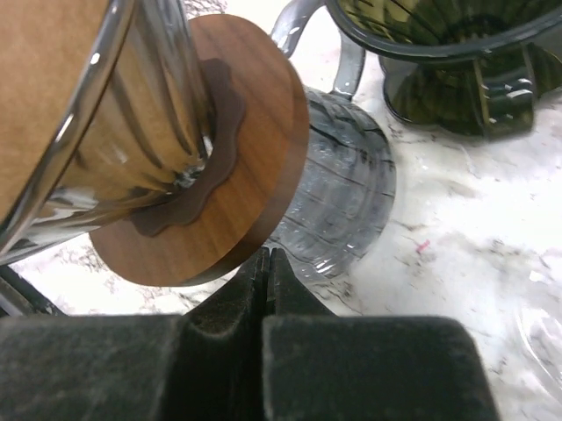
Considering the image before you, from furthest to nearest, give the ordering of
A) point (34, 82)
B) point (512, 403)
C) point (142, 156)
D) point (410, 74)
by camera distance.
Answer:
point (410, 74), point (512, 403), point (142, 156), point (34, 82)

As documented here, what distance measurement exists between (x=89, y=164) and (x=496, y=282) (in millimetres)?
168

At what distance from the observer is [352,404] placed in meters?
0.028

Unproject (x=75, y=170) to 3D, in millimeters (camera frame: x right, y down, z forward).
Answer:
(-45, -9, 73)

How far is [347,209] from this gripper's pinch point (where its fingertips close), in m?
0.044

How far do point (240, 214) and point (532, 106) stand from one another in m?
0.095

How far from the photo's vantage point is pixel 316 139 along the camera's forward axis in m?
0.148

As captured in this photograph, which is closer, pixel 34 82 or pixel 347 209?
pixel 34 82

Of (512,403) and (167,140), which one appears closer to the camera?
(167,140)

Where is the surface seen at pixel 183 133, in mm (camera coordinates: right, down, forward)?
(-27, -21, 93)

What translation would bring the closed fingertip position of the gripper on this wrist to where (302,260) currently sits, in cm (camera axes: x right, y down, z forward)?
(1.5, 0.5, 2.4)

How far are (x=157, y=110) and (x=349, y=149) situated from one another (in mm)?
100

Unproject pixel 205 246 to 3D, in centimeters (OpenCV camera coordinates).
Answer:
(-2.4, 1.1, 10.8)

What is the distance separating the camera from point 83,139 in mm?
69

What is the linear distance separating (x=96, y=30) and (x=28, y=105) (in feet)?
0.062

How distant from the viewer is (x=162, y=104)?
0.081 m

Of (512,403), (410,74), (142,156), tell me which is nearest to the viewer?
(142,156)

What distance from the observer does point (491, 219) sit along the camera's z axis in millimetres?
163

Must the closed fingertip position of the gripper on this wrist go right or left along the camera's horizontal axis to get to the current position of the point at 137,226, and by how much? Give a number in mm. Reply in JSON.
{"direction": "left", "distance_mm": 47}

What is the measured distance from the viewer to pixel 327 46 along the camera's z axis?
0.754 feet

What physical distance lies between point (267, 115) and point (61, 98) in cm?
5.3

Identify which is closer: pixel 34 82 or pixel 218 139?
pixel 34 82

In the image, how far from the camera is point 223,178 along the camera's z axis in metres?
0.107

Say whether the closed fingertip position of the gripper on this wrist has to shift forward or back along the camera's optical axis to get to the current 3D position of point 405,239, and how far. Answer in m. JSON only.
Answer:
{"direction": "forward", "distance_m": 0.031}

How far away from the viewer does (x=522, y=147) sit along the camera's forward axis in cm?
16.3

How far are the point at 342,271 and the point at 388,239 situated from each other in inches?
1.18

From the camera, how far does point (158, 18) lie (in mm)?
72
